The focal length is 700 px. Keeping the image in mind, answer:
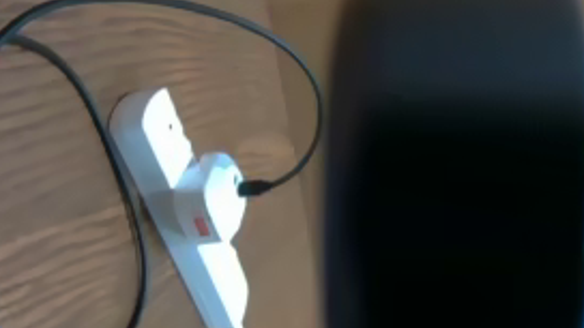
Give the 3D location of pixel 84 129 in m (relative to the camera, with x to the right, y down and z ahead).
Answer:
(-0.122, -0.019, 0.469)

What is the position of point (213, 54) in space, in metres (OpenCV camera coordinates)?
(-0.070, -0.103, 0.723)

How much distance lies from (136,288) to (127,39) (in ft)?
0.59

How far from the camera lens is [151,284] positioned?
517mm

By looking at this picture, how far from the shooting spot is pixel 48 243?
0.41m

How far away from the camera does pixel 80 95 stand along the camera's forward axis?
1.559 ft

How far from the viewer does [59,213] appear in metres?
0.43

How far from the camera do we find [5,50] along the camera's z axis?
41.1 centimetres

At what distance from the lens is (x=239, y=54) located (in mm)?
800

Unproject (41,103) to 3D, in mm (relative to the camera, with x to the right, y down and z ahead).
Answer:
(-135, -31, 433)

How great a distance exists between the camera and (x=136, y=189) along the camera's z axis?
51.8 cm

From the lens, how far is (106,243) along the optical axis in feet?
1.54

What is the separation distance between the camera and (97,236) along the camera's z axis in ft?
1.51
